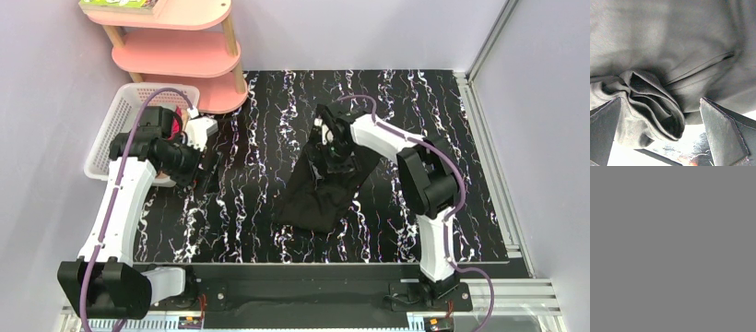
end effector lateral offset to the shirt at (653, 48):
0.7 centimetres left
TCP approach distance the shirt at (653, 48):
4.1 centimetres
